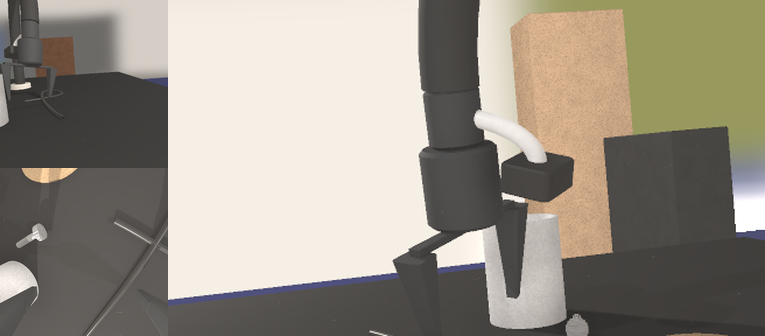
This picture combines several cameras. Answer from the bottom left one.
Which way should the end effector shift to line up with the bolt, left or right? Left.
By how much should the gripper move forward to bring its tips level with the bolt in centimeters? 1.0 centimeters.
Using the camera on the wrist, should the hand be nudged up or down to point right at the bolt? Up.
